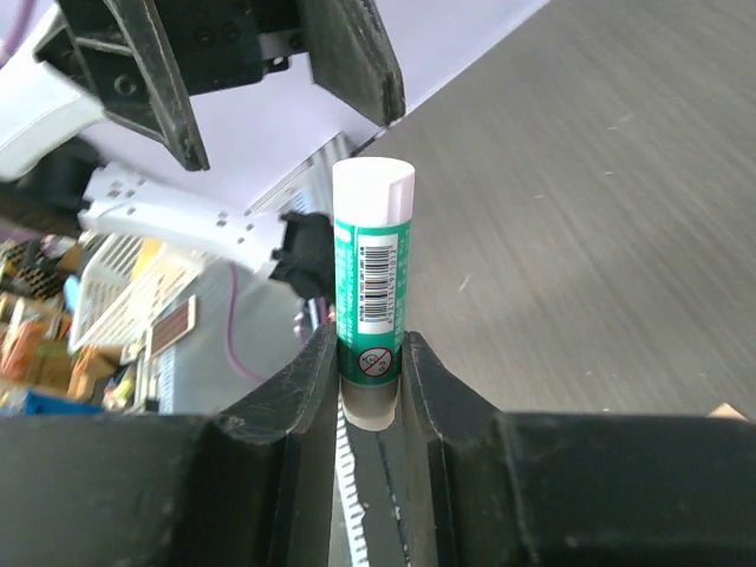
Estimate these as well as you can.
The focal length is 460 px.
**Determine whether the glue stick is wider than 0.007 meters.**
Yes

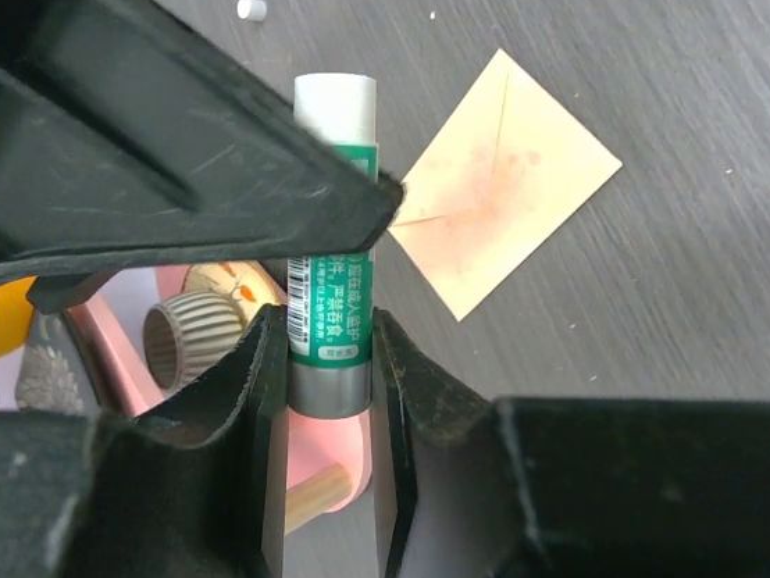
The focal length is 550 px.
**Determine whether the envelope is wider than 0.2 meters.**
No

